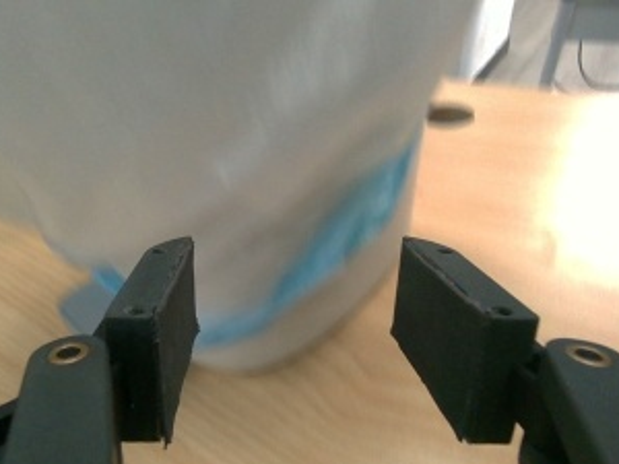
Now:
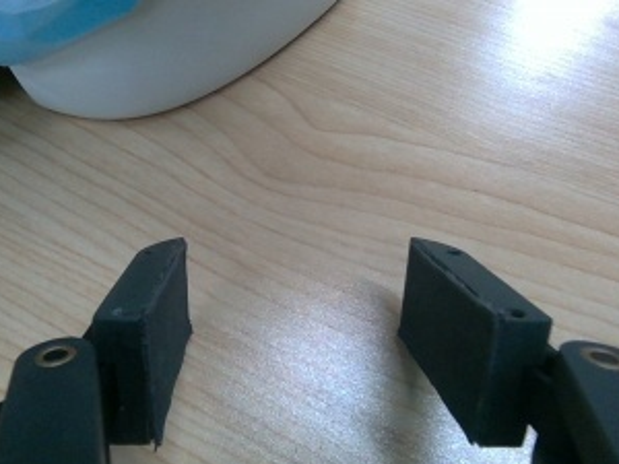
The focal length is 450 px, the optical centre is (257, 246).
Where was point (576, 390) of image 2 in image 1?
on the gripper
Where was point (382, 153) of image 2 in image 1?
[420, 401]
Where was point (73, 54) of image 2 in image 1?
[224, 346]
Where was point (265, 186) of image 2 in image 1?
[339, 425]
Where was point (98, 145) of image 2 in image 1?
[229, 391]
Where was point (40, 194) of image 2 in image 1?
[194, 427]
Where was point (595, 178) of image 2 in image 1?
hidden
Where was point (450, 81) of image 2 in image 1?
hidden
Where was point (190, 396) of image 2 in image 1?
out of view
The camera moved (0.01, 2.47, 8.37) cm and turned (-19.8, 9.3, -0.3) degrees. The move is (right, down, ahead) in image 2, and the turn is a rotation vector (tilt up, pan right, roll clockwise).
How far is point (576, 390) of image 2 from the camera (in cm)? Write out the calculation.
In image 1: it moves with the camera, so can't triangulate
Estimated depth: about 5.7 cm
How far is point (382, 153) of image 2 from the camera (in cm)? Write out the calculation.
In image 1: (420, 401)
Lens distortion: small
Without the rotation = (420, 401) rotated by (19.8, -9.3, 0.3) degrees = (334, 237)
Parallax in y = 237 - 153 = 84 px
Pixels from centre = 237 - 246 = -9 px
Depth = (focal length * move down - pixels from centre * move ahead) / parallax = (450 * 2.47 - (-9) * 8.37) / 84 = (1111.5 - (-75.33)) / 84 = 1186.83 / 84 = 14.1 cm
